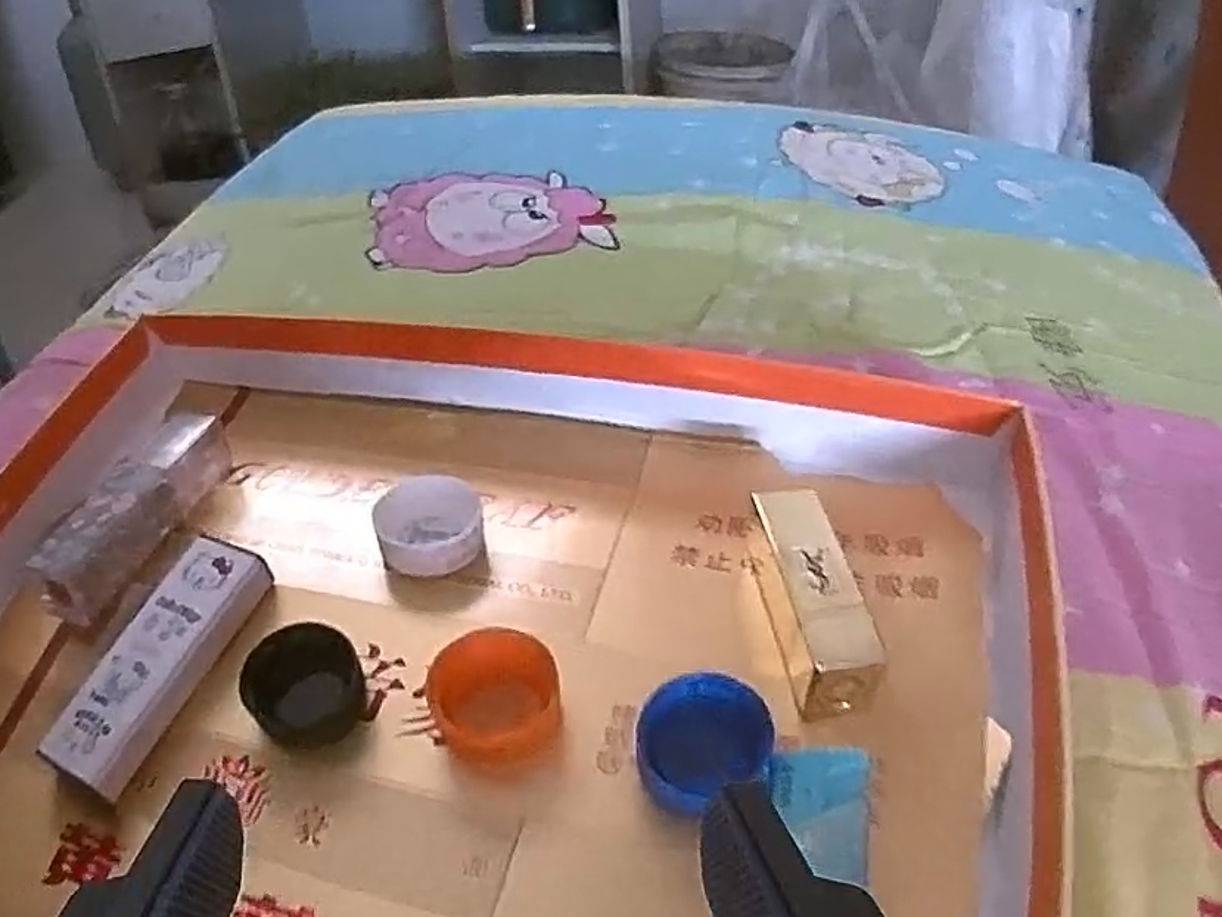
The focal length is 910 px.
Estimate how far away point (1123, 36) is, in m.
1.00
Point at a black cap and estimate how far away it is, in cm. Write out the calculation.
Position in the image: (301, 683)
Opposite edges: (255, 722), (357, 651)
Size in the image = √((357 - 255)² + (722 - 651)²) = 124 px
Physical size ≈ 3.0 cm
Distance from the camera = focal length × physical size / size in the image = 910 × 3.0 / 124 = 22.0 cm
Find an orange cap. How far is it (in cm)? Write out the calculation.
Position in the image: (493, 695)
Opposite edges: (486, 629), (501, 768)
Size in the image = √((501 - 486)² + (768 - 629)²) = 140 px
Physical size ≈ 3.3 cm
Distance from the camera = focal length × physical size / size in the image = 910 × 3.3 / 140 = 21.4 cm
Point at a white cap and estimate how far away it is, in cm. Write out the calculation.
Position in the image: (431, 525)
Opposite edges: (374, 532), (484, 523)
Size in the image = √((484 - 374)² + (532 - 523)²) = 110 px
Physical size ≈ 3.0 cm
Distance from the camera = focal length × physical size / size in the image = 910 × 3.0 / 110 = 24.8 cm
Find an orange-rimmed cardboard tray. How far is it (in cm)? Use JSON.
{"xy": [1035, 584], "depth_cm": 19.1}
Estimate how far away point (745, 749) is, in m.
0.19
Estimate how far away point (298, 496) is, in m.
0.28
